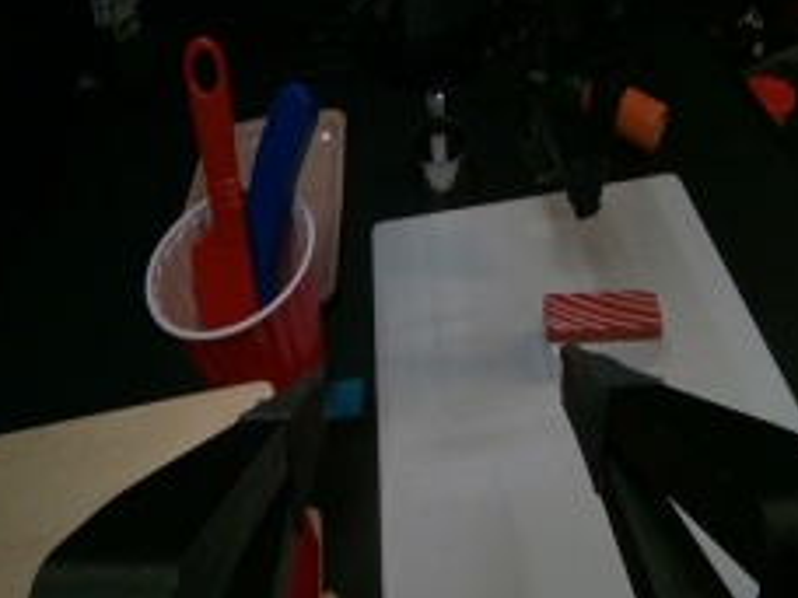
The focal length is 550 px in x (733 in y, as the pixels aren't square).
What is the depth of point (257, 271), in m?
0.346
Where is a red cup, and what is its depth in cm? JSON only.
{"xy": [271, 351], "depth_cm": 31.7}
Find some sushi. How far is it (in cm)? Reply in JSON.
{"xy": [617, 319], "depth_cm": 36.4}
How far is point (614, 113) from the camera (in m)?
0.515
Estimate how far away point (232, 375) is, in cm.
32.0
